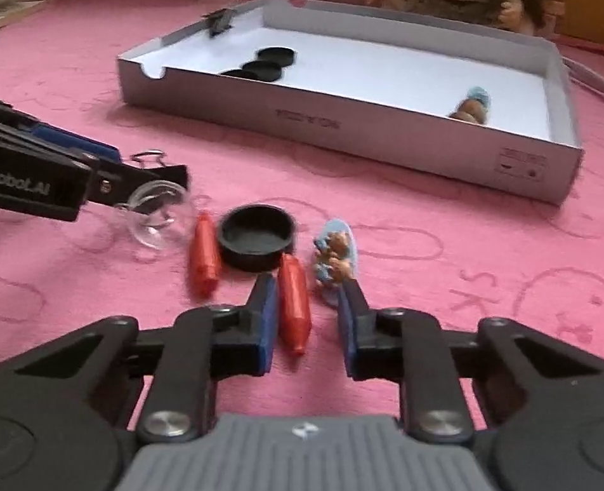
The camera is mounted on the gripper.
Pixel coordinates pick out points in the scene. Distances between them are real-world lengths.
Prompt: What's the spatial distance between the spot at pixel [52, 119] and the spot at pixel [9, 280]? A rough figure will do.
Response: 17 centimetres.

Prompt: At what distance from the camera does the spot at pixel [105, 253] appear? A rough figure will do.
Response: 21 centimetres.

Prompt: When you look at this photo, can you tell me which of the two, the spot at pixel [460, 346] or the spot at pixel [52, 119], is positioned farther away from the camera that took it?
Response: The spot at pixel [52, 119].

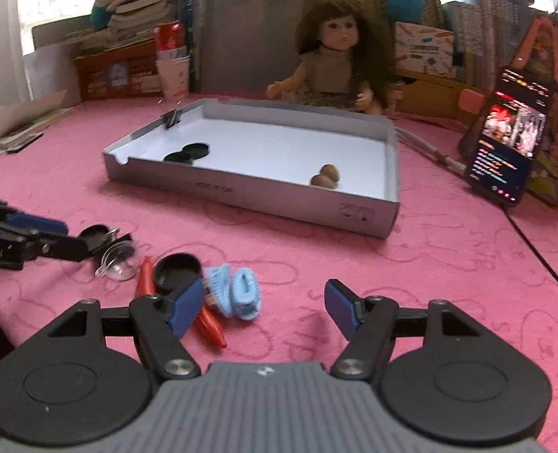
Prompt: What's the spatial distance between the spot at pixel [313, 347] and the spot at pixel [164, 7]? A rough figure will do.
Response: 72 centimetres.

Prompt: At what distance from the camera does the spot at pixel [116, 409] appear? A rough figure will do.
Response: 4 centimetres.

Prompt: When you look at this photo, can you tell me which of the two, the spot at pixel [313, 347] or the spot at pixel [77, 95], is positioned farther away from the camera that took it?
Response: The spot at pixel [77, 95].

